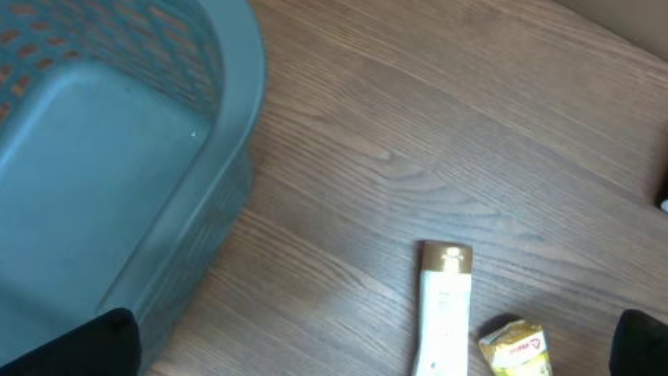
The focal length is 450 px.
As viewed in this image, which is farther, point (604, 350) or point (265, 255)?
point (265, 255)

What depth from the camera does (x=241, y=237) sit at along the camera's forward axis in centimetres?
46.2

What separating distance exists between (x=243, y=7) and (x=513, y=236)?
37.0cm

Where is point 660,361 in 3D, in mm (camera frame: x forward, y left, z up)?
(71, -54, -29)

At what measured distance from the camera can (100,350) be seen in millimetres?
86

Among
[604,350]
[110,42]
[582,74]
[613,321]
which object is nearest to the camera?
[604,350]

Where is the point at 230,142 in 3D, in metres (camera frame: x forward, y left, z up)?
(0.195, 0.043, 0.020)

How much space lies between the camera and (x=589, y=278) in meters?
0.455

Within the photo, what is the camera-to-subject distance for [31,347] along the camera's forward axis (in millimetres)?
430

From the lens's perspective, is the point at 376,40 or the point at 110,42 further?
the point at 376,40

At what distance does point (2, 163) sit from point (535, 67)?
558 mm

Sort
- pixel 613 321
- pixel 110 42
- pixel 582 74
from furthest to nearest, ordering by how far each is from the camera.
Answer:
pixel 582 74 → pixel 613 321 → pixel 110 42

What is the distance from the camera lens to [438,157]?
1.549 feet

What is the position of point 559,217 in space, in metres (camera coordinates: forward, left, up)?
(0.463, -0.240, -0.031)

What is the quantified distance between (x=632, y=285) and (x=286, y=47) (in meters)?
0.449

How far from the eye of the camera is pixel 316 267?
458 millimetres

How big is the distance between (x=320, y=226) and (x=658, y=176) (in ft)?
1.230

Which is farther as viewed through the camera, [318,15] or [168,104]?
[318,15]

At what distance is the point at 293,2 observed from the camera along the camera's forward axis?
49.5 centimetres

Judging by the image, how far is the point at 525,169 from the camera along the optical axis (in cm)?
47.0

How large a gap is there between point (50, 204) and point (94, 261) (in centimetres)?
7.2

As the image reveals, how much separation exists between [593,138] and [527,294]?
0.188 metres

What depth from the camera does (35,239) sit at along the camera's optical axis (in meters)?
0.452
